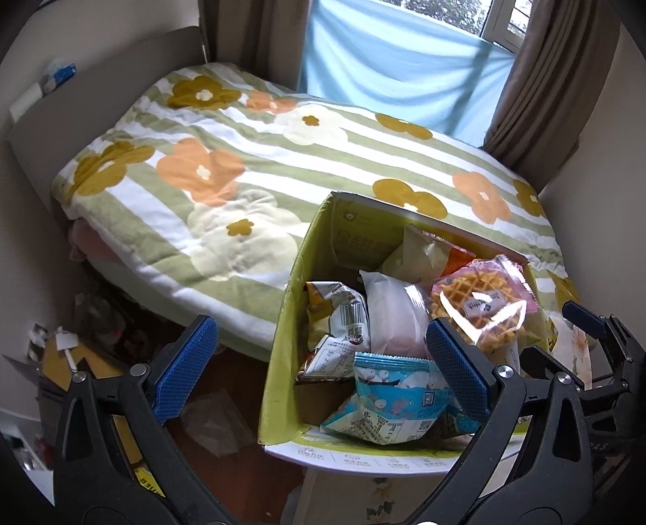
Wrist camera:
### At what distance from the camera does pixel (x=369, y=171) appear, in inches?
Approximately 31.2 in.

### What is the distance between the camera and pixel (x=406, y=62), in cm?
94.9 cm or so.

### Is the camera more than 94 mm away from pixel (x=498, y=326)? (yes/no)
yes

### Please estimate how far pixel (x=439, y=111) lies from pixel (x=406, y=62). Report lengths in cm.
Around 33.6 cm.

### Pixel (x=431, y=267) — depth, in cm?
Around 26.1 cm.

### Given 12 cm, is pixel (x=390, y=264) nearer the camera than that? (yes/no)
no

